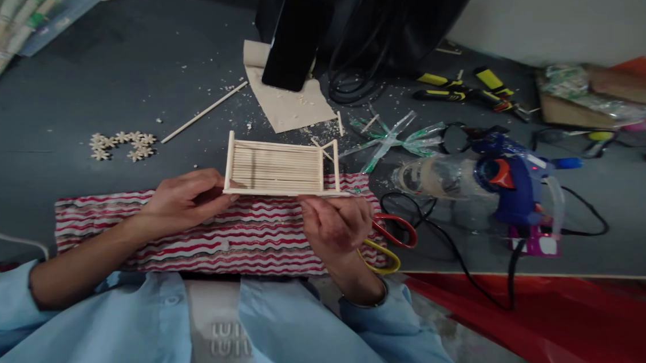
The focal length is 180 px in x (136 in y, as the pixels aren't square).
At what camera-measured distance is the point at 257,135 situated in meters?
0.271

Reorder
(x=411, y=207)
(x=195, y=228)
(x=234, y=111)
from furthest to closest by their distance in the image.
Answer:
(x=411, y=207)
(x=234, y=111)
(x=195, y=228)

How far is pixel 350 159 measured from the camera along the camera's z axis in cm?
34.5

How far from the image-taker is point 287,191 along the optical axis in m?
0.234

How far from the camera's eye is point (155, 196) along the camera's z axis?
14.4 cm

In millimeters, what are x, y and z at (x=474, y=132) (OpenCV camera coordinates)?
(150, -69, 248)

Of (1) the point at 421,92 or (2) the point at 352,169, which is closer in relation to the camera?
(2) the point at 352,169

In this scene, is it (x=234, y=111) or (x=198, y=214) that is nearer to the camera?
(x=198, y=214)

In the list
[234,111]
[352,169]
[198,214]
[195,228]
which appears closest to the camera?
[198,214]

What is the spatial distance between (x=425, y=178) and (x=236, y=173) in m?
0.267

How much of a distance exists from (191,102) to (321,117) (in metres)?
0.218

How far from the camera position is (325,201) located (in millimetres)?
217

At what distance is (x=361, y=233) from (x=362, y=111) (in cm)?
28.6

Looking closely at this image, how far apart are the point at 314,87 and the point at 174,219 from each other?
1.133ft

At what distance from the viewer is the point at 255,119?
271 millimetres

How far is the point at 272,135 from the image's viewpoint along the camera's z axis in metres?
0.283

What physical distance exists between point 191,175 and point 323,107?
26.7cm

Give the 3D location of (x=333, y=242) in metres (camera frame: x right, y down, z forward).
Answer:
(0.008, 0.086, 0.210)

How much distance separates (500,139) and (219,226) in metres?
0.343

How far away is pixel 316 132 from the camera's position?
31.9 centimetres

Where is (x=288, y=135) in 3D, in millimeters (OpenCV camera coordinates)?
(-56, -100, 295)

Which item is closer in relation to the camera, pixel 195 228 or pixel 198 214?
pixel 198 214

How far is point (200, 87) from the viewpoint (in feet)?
0.774
